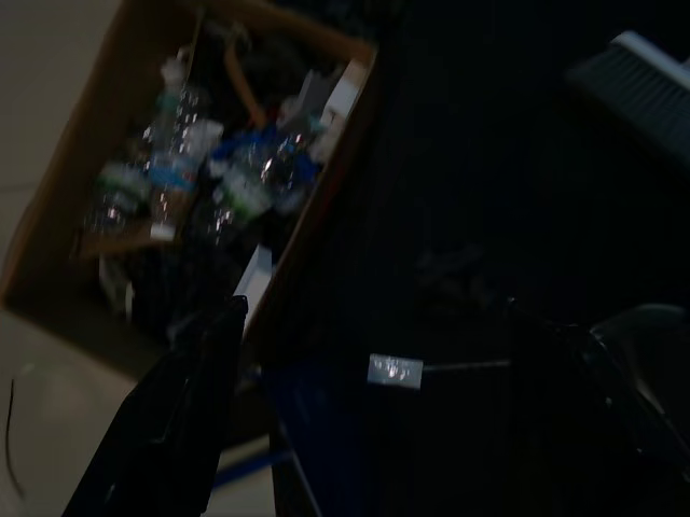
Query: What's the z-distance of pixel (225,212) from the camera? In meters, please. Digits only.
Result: 0.500
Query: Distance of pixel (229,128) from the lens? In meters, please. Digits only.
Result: 0.542
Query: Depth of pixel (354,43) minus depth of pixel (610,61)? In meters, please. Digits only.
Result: -0.083
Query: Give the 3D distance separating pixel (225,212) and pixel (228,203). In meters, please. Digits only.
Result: 0.012
